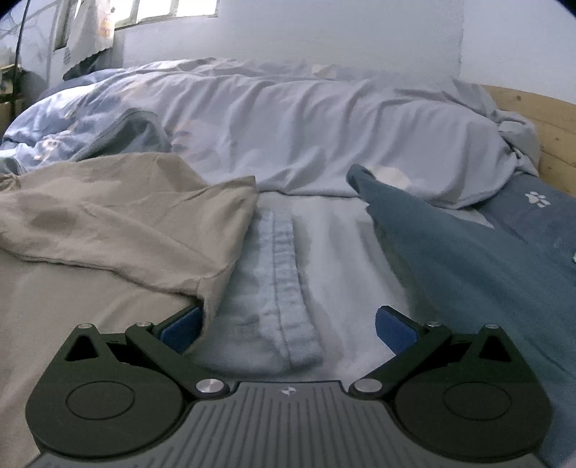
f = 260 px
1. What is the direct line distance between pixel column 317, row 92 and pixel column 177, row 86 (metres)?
The distance from pixel column 317, row 92 to pixel column 177, row 86 is 0.357 m.
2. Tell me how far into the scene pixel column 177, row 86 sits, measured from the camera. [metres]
In this image, the depth of pixel column 177, row 86 is roughly 0.561 m.
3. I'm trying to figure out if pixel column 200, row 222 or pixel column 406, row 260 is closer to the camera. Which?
For pixel column 200, row 222 versus pixel column 406, row 260, closer to the camera is pixel column 406, row 260.
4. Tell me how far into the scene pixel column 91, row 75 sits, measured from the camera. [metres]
Looking through the camera, pixel column 91, row 75 is about 0.742 m away.
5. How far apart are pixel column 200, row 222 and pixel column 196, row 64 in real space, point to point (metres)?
Straight-line distance, pixel column 200, row 222 to pixel column 196, row 64: 0.825 m.
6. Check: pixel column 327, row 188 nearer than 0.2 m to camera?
nope
